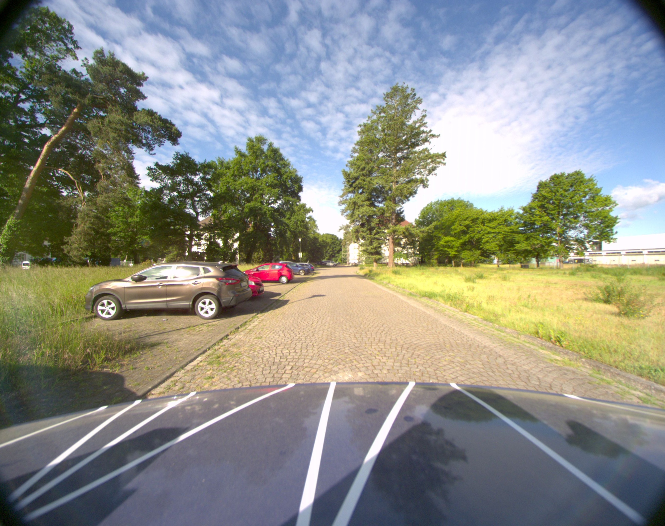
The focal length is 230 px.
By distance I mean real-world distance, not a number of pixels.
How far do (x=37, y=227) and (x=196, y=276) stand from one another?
26268 millimetres

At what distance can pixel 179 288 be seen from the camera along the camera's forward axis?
6.40 meters

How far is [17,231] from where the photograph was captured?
18.7m

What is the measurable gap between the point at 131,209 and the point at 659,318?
6183cm

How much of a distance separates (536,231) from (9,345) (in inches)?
1537

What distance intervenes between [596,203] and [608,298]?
25.3 meters

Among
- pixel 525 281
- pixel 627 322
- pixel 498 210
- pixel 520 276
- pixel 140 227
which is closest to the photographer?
pixel 627 322

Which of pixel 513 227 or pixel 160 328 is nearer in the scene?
pixel 160 328

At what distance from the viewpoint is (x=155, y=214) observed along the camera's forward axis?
33.4m

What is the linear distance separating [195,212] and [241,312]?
1337 inches

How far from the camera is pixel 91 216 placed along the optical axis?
65.5 ft

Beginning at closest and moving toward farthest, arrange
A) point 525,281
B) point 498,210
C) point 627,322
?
point 627,322 → point 525,281 → point 498,210

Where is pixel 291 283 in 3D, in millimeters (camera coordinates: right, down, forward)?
(-3300, 1372, 18356)

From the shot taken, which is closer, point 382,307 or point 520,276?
point 382,307

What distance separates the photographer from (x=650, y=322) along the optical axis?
6.13 metres

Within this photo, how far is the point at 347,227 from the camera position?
4362 centimetres

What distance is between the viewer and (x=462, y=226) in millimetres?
39680

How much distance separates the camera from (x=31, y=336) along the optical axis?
3.69 m

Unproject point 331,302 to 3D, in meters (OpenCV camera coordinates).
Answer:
(-0.11, 1.47, 9.37)

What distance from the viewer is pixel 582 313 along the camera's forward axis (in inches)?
277

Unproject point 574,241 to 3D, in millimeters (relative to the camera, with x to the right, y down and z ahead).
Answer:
(27355, -2707, 26501)

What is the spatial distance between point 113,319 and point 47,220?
102 feet
